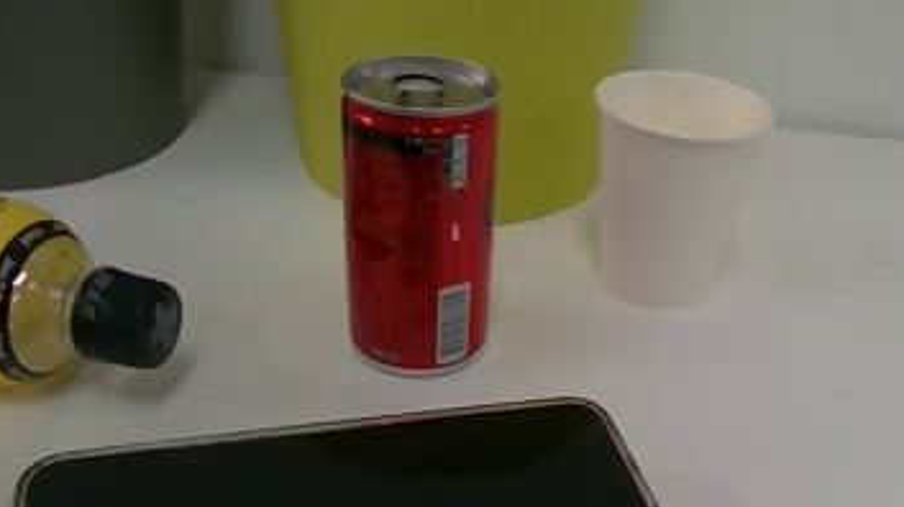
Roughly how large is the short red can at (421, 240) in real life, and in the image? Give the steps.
Real size ~ 11.1 cm
Opposite edges: (421, 57), (421, 372)
Size in the image = 372 - 57 = 315 px
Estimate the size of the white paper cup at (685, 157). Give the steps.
Real size ~ 9.9 cm
Opposite edges: (685, 72), (685, 305)
Size in the image = 305 - 72 = 233 px
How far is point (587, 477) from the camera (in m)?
0.284
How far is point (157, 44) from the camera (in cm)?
47.8
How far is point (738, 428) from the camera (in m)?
0.368
